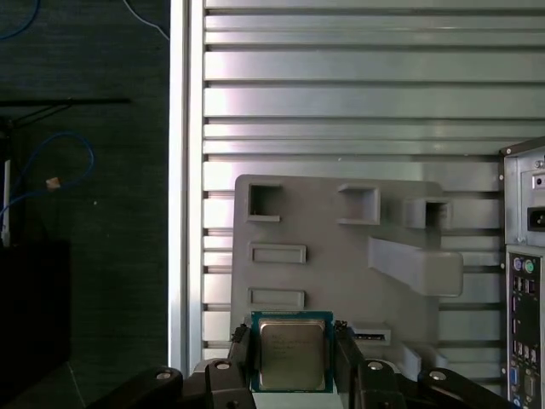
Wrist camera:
* **the cpu near 292,352 distance from viewpoint (inches):** 5.9
* **depth of the grey fixture plate near 341,255 (inches):** 13.8
* **viewer distance to pixel 296,256 (inches):** 13.4
* **pixel 94,382 camera depth (inches):** 46.8
* **which nearer pixel 258,388 vs pixel 39,106:** pixel 258,388
